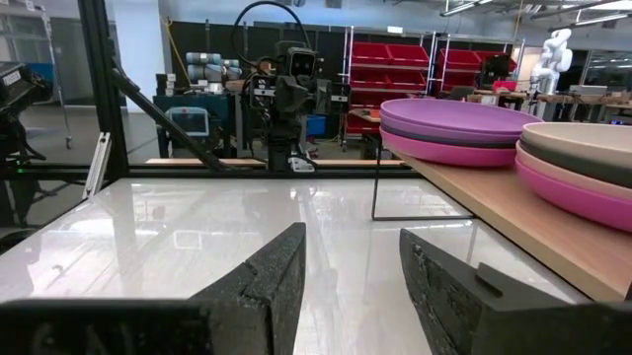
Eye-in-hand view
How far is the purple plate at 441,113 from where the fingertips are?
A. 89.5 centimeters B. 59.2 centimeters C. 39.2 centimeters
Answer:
C. 39.2 centimeters
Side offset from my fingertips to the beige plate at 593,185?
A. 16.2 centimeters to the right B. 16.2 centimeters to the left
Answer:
A. 16.2 centimeters to the right
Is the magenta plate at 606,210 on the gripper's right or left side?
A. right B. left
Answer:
A. right
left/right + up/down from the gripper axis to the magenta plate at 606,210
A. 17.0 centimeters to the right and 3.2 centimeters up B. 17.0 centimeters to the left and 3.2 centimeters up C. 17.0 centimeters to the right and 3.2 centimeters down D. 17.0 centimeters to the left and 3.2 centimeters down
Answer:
C. 17.0 centimeters to the right and 3.2 centimeters down
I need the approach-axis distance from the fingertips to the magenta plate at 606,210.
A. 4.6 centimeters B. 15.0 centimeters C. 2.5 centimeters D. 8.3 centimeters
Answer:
D. 8.3 centimeters
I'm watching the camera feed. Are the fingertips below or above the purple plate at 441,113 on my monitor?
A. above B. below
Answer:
B. below
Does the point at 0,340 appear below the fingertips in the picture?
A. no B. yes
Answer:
B. yes
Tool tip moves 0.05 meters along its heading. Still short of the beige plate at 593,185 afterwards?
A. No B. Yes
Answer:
B. Yes
